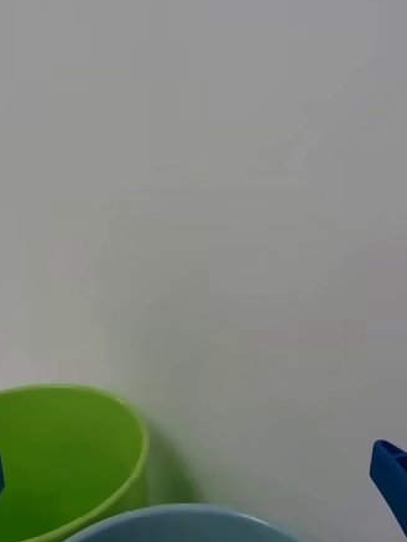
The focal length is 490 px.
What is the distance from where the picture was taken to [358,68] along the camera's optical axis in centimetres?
18.7

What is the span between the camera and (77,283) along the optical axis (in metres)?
0.392

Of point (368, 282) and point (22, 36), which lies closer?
point (368, 282)

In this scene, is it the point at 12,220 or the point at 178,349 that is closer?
the point at 178,349

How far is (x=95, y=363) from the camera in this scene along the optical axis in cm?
39.7

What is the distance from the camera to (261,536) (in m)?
0.231

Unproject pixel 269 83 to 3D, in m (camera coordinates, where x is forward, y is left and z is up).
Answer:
(0.218, -0.028, 0.080)

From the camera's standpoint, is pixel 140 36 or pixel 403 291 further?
pixel 140 36

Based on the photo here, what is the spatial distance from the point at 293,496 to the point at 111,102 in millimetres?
254

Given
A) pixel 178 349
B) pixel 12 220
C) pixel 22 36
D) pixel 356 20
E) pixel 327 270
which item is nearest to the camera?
pixel 356 20

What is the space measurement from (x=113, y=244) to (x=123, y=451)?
0.152 m

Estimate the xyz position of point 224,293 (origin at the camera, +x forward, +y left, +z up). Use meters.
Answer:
(0.264, -0.011, -0.013)

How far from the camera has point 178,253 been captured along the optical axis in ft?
0.938

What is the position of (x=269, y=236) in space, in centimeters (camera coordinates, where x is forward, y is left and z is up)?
(23.3, -3.1, 1.5)

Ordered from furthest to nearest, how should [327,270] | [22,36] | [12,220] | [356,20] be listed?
1. [12,220]
2. [22,36]
3. [327,270]
4. [356,20]

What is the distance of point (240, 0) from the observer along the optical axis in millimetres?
221

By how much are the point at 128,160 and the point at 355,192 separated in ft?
0.513

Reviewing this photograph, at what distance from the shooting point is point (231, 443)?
0.284 meters

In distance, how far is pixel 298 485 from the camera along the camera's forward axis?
0.249 metres

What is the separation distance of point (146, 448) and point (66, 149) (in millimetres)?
220

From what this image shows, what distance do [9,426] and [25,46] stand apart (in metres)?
0.289

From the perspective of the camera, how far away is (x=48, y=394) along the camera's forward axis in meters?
0.370

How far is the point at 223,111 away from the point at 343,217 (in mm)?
81
